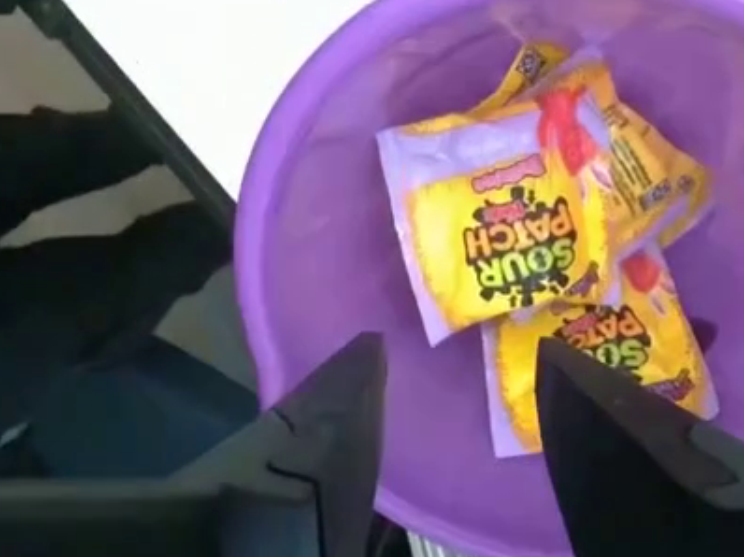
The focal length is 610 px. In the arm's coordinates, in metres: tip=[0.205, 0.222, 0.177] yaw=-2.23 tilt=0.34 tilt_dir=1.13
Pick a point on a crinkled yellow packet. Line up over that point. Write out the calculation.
Crinkled yellow packet: at (500, 214)
Spot straight below the gripper: (541, 190)
Gap right in the picture ≈ -0.012 m
Gap up in the picture ≈ -0.007 m
Picture right, in the arm's axes = (cos(yaw), sin(yaw)) = (cos(-2.23), sin(-2.23)) = (-0.612, -0.790)
Picture up, in the arm's axes = (-sin(yaw), cos(yaw)) = (0.790, -0.612)
Move = gap right × picture right + gap up × picture up = -0.012 × (-0.612, -0.790) + (-0.007) × (0.790, -0.612) = (0.002, 0.014) m
Goal = tip + move = (0.205, 0.222) + (0.002, 0.014) = (0.207, 0.236) m
Distance to move = √(0.002² + 0.014²) = 0.014 m
Already lined up (within 0.02 m)? 0.014 < 0.02, so yes
